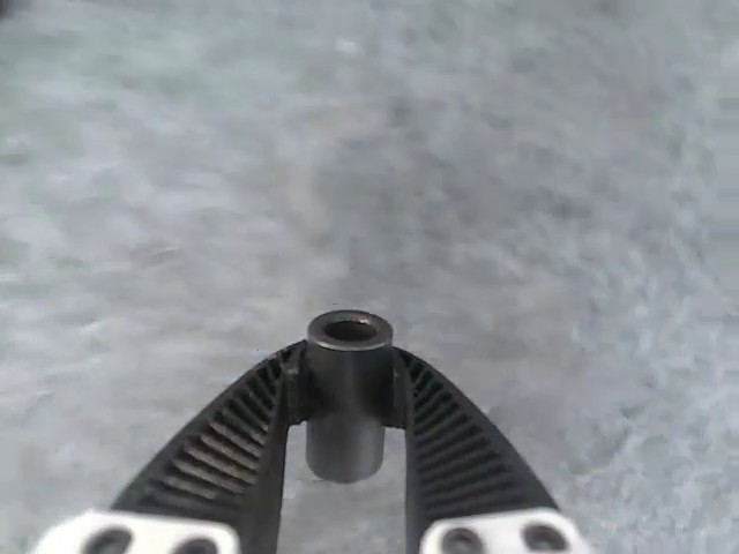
**What's the depth to the dark sleeve at (348,394)? Measure in inches. Round it.**
4 inches.

**what is distance of the surface at (540,302) to the camera
Measure in inches. Round it.**
6 inches.

**The surface at (184,386) or the surface at (234,413), which one's closer?**
The surface at (234,413).

**Work out how far the surface at (203,528) is from the camera's viewpoint. Measure in inches. Round it.**
3 inches.

**How far off is the surface at (546,277) from whoever took this picture? Measure in inches. Round it.**
6 inches.

